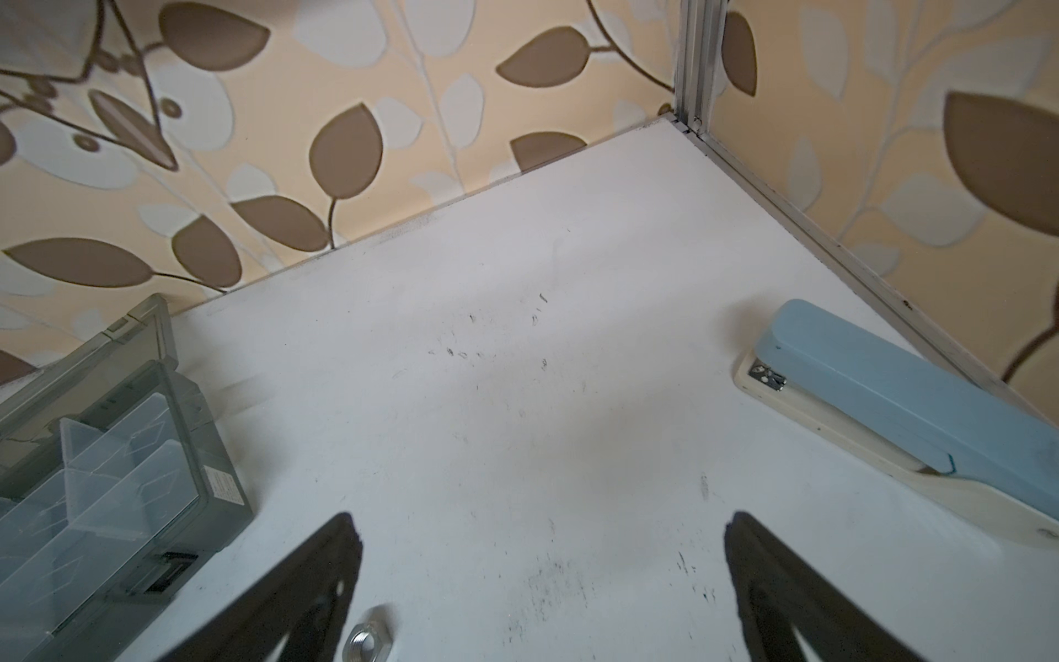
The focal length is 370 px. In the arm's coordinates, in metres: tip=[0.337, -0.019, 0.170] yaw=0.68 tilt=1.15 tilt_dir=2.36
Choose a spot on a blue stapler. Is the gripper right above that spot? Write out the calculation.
Blue stapler: at (917, 425)
Spot straight below the gripper: (605, 597)
Offset right in the image ≈ 0.169 m
Offset up in the image ≈ 0.061 m
Image right, in the arm's axes = (cos(yaw), sin(yaw)) = (cos(0.68), sin(0.68)) = (0.778, 0.629)
Image up, in the arm's axes = (-sin(yaw), cos(yaw)) = (-0.629, 0.778)
Move = offset right × image right + offset up × image up = 0.169 × (0.778, 0.629) + 0.061 × (-0.629, 0.778) = (0.093, 0.154) m
New position = tip + move = (0.337, -0.019) + (0.093, 0.154) = (0.430, 0.135) m
Length of the move = √(0.093² + 0.154²) = 0.180 m
Lined up (within 0.02 m)? 0.180 ≥ 0.02, so no
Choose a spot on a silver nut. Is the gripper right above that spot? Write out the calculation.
Silver nut: at (370, 636)
Spot straight below the gripper: (605, 597)
Offset right in the image ≈ -0.147 m
Offset up in the image ≈ -0.018 m
Image right, in the arm's axes = (cos(yaw), sin(yaw)) = (cos(0.68), sin(0.68)) = (0.778, 0.629)
Image up, in the arm's axes = (-sin(yaw), cos(yaw)) = (-0.629, 0.778)
Move = offset right × image right + offset up × image up = -0.147 × (0.778, 0.629) + (-0.018) × (-0.629, 0.778) = (-0.103, -0.106) m
New position = tip + move = (0.337, -0.019) + (-0.103, -0.106) = (0.234, -0.125) m
Length of the move = √((-0.103)² + (-0.106)²) = 0.148 m
Lined up (within 0.02 m)? 0.148 ≥ 0.02, so no
